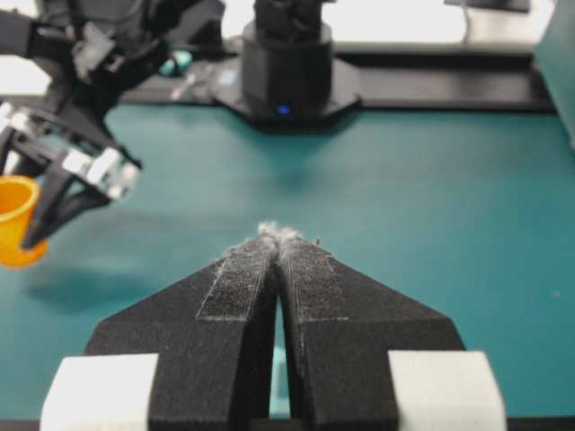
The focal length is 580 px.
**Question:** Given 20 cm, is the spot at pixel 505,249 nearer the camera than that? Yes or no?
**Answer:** No.

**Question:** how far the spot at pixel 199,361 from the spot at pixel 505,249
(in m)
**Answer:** 0.421 m.

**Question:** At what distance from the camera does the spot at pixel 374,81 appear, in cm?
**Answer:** 67.9 cm.

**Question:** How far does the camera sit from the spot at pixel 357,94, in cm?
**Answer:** 62.6 cm.

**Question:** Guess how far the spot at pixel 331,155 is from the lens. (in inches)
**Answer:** 22.2 in.

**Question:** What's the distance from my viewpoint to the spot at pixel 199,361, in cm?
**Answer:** 7.7 cm.

